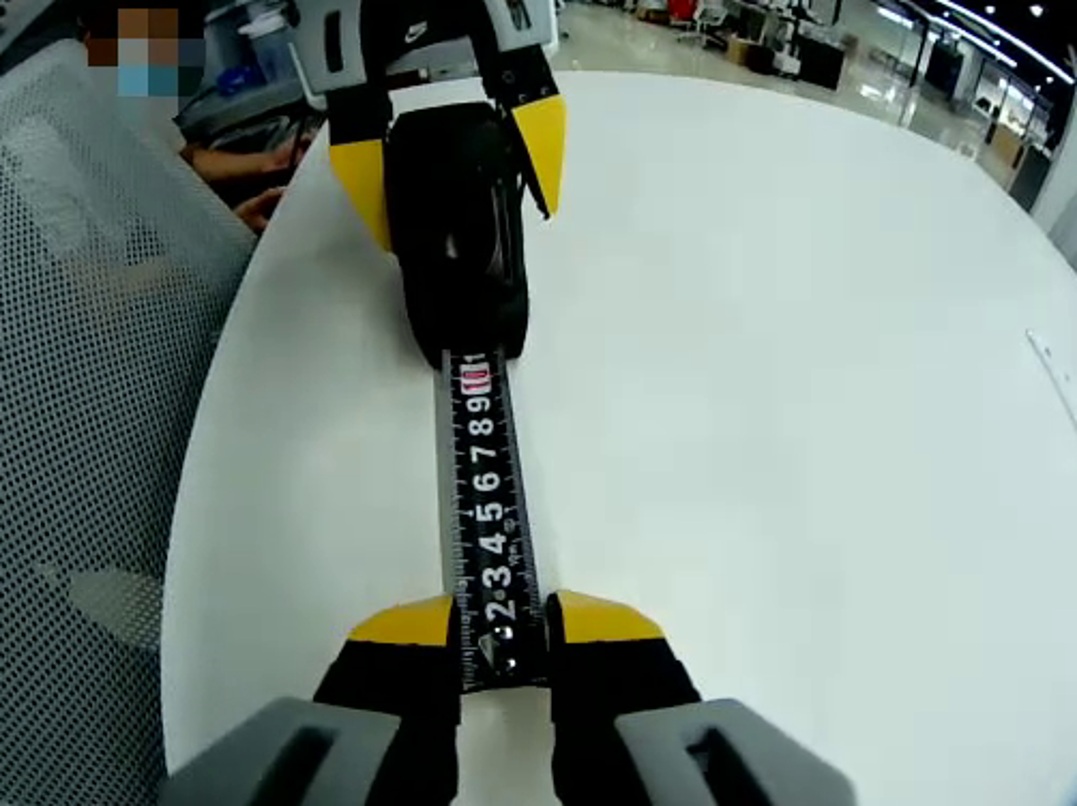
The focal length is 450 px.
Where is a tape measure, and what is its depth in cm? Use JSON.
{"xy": [498, 599], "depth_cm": 10.8}
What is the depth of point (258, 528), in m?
0.139
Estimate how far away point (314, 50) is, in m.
0.122
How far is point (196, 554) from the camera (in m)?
0.132
